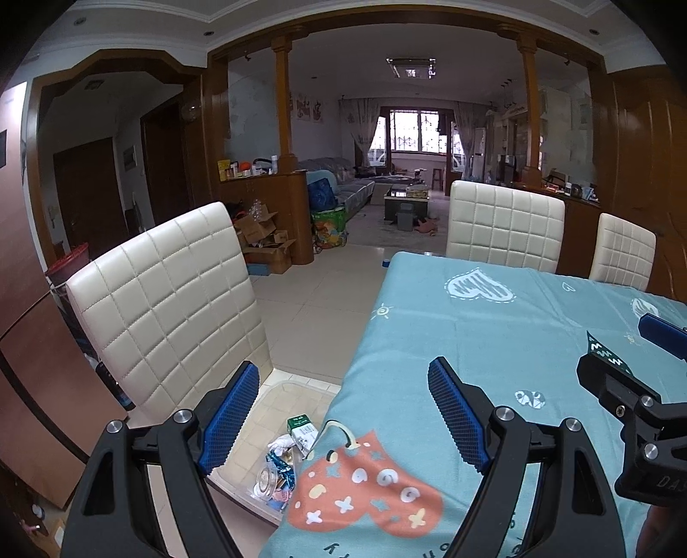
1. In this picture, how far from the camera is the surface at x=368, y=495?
approx. 0.20 m
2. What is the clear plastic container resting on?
It is resting on the seat of the chair at the left.
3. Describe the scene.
A home dining area opens onto a living room with a sofa and a bright window at the far end. Pale padded chairs stand around a table with a printed cover, and wooden pillars frame the opening between the rooms. Black gripper parts with blue pads show in the foreground.
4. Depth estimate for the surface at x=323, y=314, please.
approx. 1.79 m
